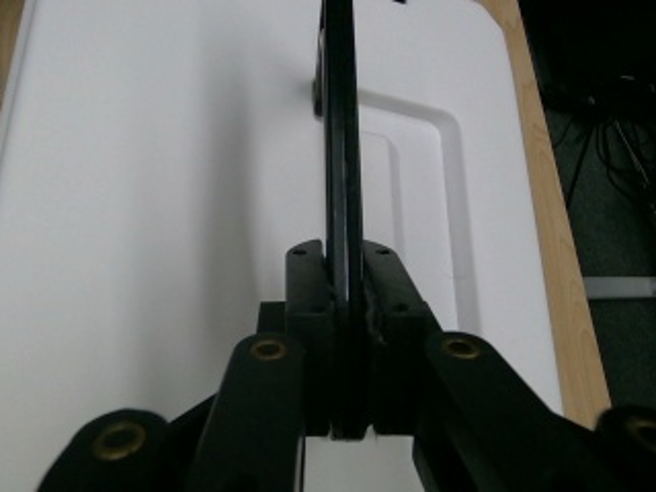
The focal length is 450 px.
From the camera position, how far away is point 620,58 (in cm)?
137.4

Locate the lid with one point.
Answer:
(175, 206)

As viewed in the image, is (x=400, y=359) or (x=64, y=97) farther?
(x=64, y=97)

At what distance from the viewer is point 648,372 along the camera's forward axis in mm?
1457

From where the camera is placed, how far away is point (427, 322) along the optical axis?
3.13 inches

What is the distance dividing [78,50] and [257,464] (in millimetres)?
225

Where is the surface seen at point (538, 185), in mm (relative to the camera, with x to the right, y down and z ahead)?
(207, -60, 454)

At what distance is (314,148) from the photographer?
250 millimetres

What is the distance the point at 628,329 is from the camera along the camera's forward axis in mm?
1452

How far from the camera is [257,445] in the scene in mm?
53

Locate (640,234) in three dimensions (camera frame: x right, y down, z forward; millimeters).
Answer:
(1064, -39, 1580)

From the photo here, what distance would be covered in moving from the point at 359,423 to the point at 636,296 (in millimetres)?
1696

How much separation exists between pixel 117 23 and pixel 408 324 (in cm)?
22.3

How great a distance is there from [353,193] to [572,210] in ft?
5.129

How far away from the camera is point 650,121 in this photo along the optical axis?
1.727 m

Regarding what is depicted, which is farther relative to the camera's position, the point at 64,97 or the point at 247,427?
the point at 64,97

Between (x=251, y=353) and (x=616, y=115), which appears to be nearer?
(x=251, y=353)

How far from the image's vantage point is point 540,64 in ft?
4.867
